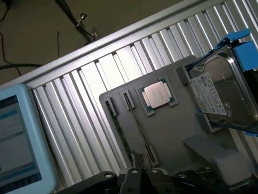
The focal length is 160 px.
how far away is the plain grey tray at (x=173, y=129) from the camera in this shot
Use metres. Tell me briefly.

The camera is 0.305 m from the plain grey tray at (x=173, y=129).

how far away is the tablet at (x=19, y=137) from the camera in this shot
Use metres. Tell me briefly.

The camera is 0.293 m from the tablet at (x=19, y=137).

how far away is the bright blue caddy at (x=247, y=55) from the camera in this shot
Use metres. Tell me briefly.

The camera is 0.153 m from the bright blue caddy at (x=247, y=55).

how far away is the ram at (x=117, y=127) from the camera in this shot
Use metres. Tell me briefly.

The camera is 0.294 m from the ram at (x=117, y=127).

